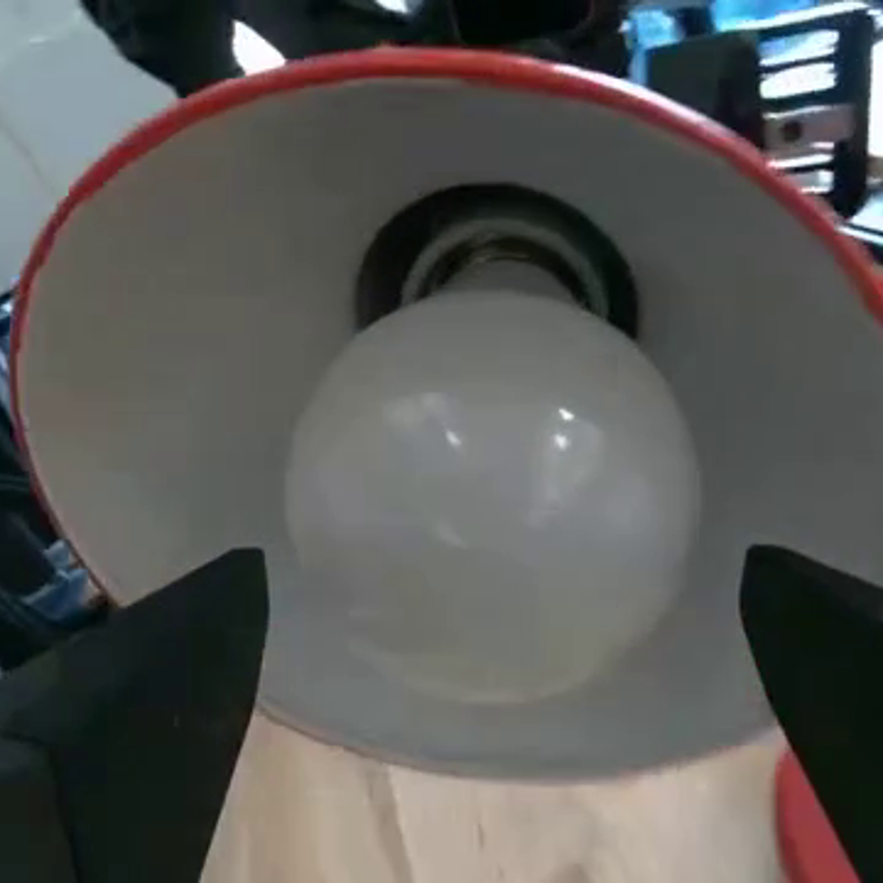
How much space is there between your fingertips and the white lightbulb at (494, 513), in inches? around 0.5 inches
